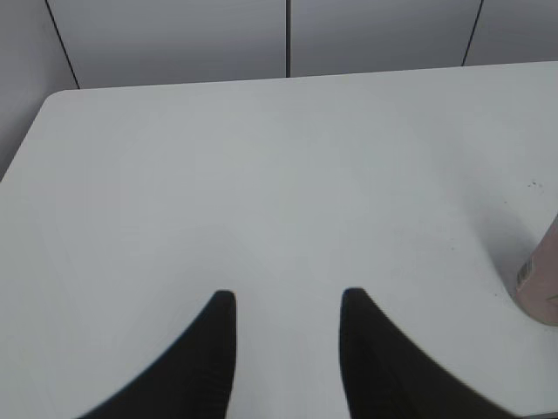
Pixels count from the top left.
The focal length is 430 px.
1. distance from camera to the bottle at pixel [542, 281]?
370 mm
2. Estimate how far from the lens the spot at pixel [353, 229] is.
462 mm
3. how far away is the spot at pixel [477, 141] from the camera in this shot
564 mm
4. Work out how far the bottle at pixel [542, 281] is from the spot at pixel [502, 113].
316 mm
